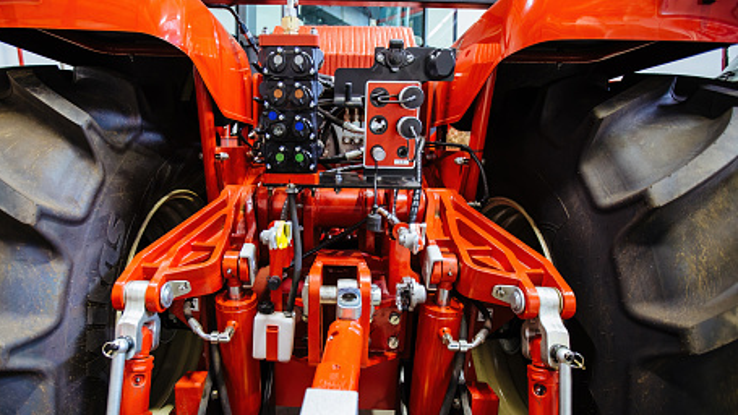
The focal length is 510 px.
* **the control panel at 291,101 depth estimate:** 1.35 meters
* **camera range to the metal linkage at 119,355:** 1.12 meters
* **range to the spot at pixel 62,386:** 1.20 meters
* **distance camera to the spot at pixel 67,120:** 1.29 meters
* **the spot at pixel 299,106 distance to camera:** 1.35 meters
* **distance camera to the spot at pixel 696,93:** 1.29 meters
* **the metal linkage at 119,355–the control panel at 291,101 distance:** 0.75 meters
